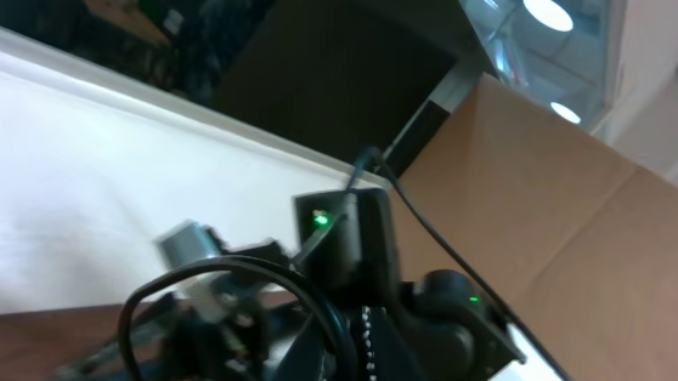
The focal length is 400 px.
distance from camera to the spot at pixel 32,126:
0.449 meters
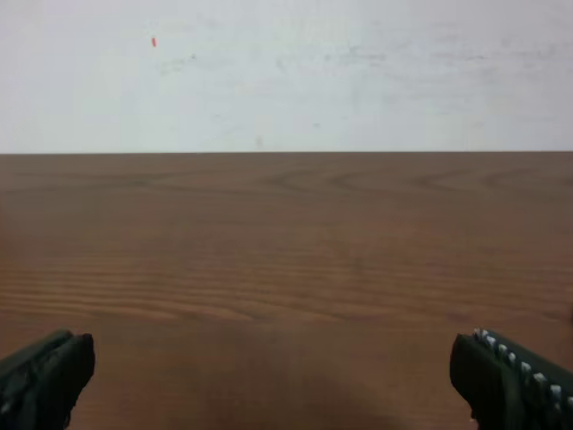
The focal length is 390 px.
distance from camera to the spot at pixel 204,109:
0.585 meters
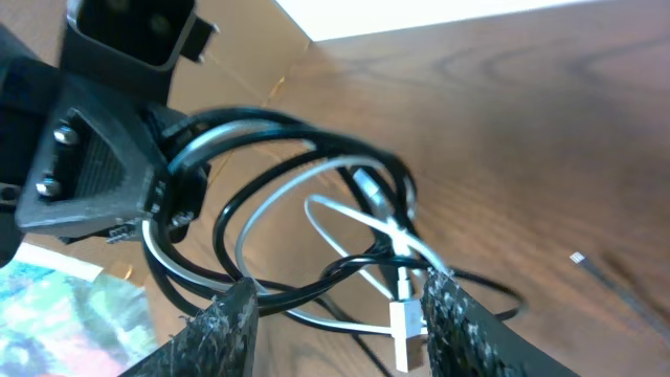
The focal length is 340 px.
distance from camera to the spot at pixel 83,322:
0.877 meters
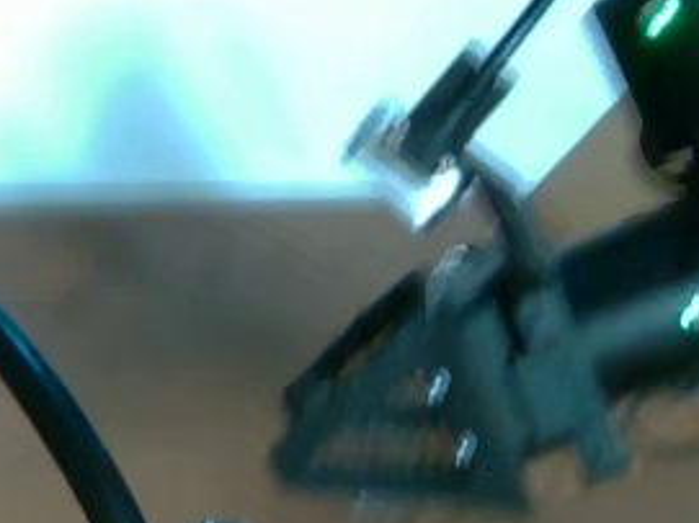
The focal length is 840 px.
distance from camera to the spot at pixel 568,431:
0.259 meters
